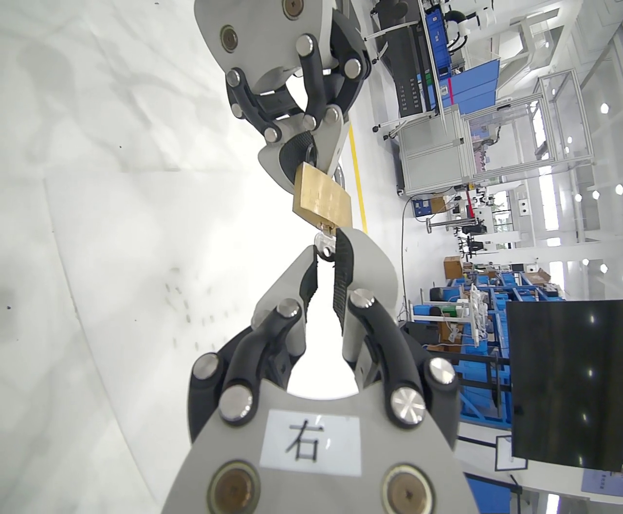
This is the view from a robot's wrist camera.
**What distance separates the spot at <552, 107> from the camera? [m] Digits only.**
2.315

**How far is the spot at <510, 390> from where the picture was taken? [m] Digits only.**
1.786

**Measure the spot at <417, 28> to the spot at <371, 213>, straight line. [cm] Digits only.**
214.7

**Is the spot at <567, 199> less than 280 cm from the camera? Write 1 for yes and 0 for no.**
0

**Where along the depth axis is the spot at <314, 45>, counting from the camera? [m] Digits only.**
0.099

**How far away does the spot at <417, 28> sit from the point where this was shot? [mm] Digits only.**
2409

